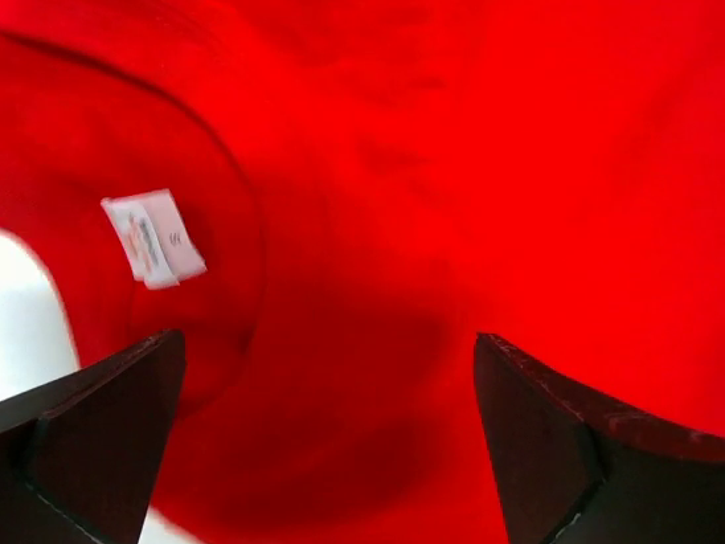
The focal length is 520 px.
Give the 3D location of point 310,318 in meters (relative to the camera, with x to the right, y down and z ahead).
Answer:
(-0.018, 0.016, 0.179)

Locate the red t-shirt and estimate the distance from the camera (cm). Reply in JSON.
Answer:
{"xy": [487, 162], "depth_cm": 17.4}

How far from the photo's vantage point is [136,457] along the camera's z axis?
11.5cm

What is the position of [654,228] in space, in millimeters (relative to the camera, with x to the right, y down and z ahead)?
(105, -16, 190)

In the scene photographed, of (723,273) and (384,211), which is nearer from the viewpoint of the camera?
(384,211)

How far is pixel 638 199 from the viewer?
0.187 meters

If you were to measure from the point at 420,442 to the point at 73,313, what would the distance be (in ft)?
0.426

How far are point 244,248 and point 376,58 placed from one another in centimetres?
7.2

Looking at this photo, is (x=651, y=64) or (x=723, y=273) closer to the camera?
(x=651, y=64)

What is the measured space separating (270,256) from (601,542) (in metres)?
0.124

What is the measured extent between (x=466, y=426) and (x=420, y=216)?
83mm

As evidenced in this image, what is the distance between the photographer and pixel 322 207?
6.64 inches

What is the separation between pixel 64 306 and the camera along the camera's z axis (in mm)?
158

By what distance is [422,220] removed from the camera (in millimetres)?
175

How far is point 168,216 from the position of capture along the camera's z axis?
0.157 m

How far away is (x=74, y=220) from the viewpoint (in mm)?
155

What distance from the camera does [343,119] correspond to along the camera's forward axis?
163 millimetres
